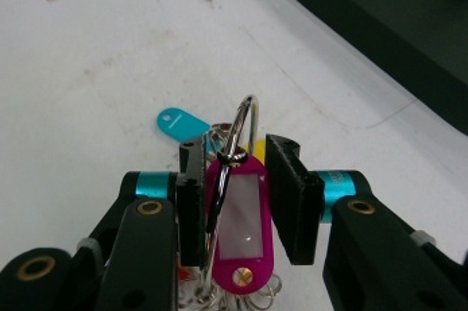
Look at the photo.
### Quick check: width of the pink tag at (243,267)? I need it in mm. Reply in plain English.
For the pink tag at (243,267), the width is 16 mm.

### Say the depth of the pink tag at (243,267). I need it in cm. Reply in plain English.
From where the picture was taken, the pink tag at (243,267) is about 9.5 cm away.

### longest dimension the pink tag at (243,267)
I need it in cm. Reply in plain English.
The maximum extent of the pink tag at (243,267) is roughly 4.3 cm.

